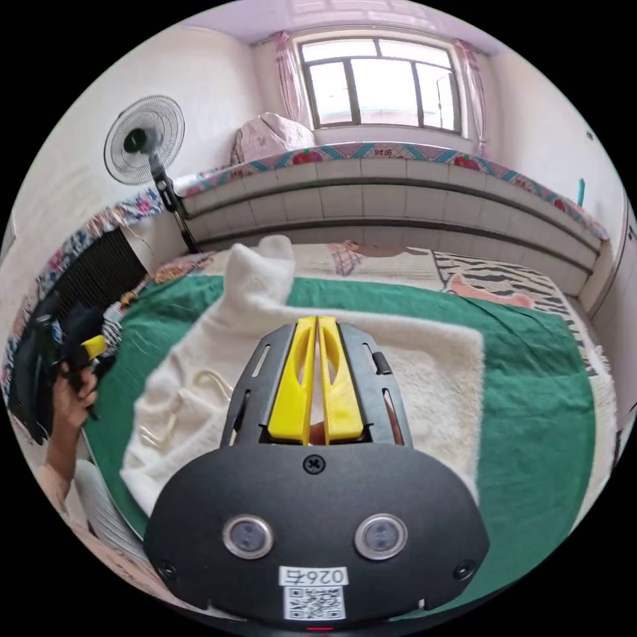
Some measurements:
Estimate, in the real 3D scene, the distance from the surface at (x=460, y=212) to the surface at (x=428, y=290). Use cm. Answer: 89.6 centimeters
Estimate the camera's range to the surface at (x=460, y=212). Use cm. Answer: 81.9 centimeters
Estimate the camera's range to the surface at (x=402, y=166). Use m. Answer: 0.737 meters
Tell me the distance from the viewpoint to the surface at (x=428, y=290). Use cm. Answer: 42.9 centimeters
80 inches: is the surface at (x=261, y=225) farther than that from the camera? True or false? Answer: false
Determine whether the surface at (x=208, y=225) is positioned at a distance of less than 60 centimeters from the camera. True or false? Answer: false
